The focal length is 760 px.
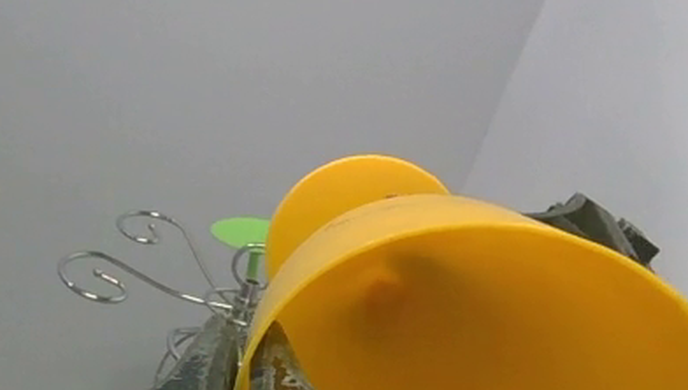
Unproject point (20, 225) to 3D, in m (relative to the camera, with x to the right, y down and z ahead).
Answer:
(-0.320, 0.030, 0.722)

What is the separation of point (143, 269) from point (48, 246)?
0.377 ft

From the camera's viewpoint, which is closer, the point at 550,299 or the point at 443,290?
the point at 550,299

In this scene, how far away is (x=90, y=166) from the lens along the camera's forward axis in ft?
2.429

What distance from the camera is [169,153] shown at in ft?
2.586

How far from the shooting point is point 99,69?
2.314 ft

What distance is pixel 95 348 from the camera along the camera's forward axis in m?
0.834

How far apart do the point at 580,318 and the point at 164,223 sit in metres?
0.710

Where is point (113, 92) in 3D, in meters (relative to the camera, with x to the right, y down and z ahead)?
(-0.224, -0.099, 0.723)

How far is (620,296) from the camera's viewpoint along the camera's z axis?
143mm

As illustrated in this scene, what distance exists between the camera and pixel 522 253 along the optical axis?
6.27 inches

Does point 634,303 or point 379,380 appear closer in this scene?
point 634,303

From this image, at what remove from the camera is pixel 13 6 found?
0.638m

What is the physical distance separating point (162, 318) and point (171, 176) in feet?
0.603

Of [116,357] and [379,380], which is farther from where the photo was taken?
[116,357]

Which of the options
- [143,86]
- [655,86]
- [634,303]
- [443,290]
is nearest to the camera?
[634,303]

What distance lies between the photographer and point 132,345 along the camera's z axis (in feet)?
2.838

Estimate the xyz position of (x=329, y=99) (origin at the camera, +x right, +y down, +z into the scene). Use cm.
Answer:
(-1.9, -10.9, 88.3)

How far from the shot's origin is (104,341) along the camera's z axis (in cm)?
83.8

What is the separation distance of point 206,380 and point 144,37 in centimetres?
66.2

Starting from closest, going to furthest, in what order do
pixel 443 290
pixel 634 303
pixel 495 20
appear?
pixel 634 303, pixel 443 290, pixel 495 20

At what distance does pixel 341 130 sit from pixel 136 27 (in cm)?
29.1

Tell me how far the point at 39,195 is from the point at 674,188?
68.5cm
